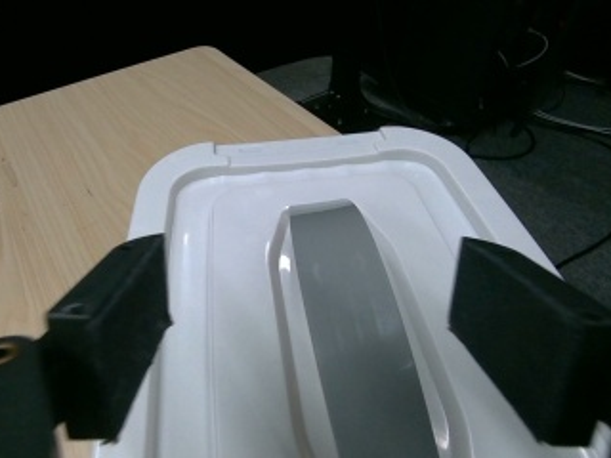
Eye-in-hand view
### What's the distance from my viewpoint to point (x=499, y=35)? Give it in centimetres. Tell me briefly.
The camera is separated from point (x=499, y=35) by 140.2 cm.

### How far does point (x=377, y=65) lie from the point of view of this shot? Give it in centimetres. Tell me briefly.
Along the camera's viewing axis, point (x=377, y=65) is 160.7 cm out.

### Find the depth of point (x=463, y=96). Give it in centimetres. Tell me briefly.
The camera is separated from point (x=463, y=96) by 153.0 cm.

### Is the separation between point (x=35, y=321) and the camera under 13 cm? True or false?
False.

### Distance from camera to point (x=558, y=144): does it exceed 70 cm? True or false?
True.

